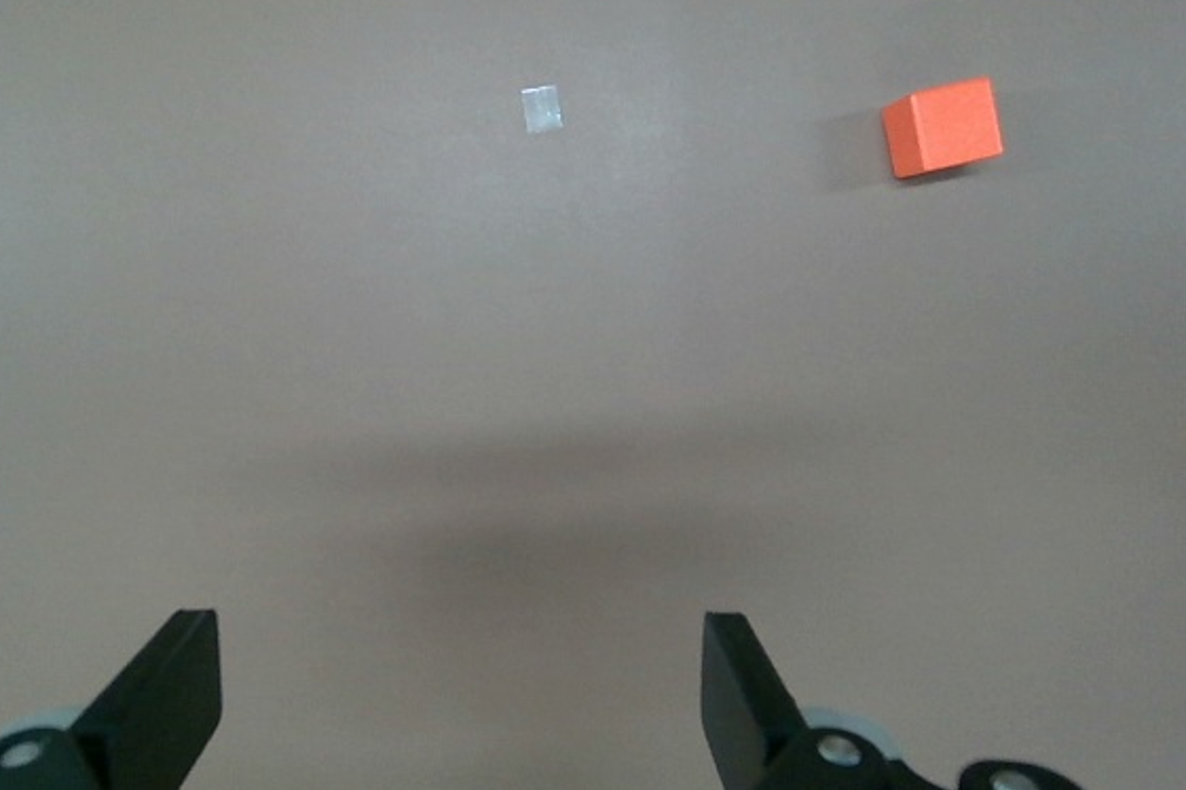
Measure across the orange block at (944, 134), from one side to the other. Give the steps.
Real size ≈ 4.9 cm
Edges: (934, 89), (951, 165)
Apparent size = sqrt((951 - 934)^2 + (165 - 89)^2) = 78 px
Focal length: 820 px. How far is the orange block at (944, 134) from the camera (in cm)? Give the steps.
Depth = focal length * real size / apparent size = 820 * 4.9 / 78 = 51.5 cm
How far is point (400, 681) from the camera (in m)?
0.592
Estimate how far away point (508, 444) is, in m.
0.577
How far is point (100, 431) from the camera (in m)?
0.594
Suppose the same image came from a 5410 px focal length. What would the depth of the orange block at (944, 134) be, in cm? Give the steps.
Depth = focal length * real size / apparent size = 5410 * 4.9 / 78 = 339.9 cm
